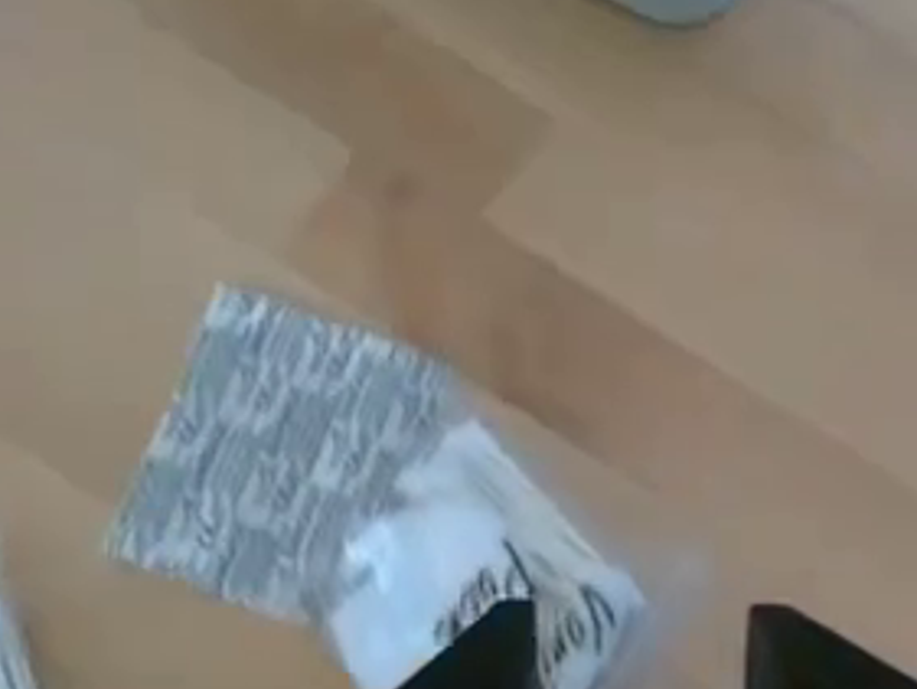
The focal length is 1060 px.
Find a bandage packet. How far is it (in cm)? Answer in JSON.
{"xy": [337, 497], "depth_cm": 32.4}
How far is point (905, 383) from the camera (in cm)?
35.0
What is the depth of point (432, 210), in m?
0.35
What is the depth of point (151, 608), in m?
0.31
